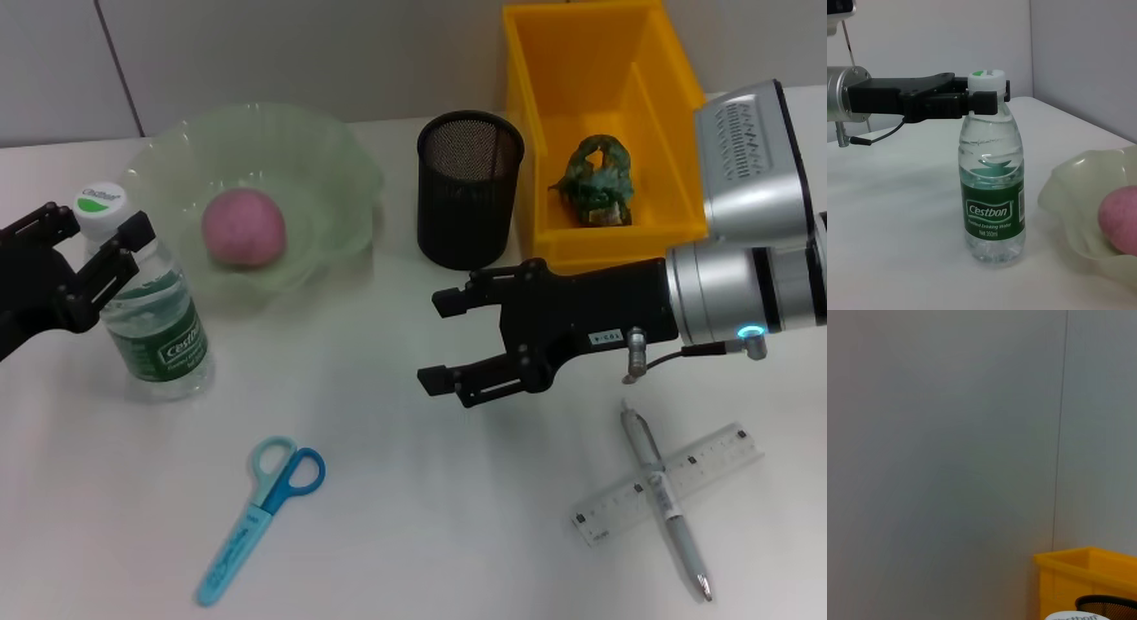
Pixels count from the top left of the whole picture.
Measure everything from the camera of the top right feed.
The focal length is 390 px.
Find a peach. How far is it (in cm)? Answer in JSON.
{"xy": [1121, 216], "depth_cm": 34.2}
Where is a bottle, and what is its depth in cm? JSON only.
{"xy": [994, 194], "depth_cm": 35.5}
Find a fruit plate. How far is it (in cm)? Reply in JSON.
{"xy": [1072, 194], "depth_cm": 41.3}
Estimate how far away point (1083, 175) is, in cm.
42.6
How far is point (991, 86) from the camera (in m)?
0.327
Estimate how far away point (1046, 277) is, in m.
0.357
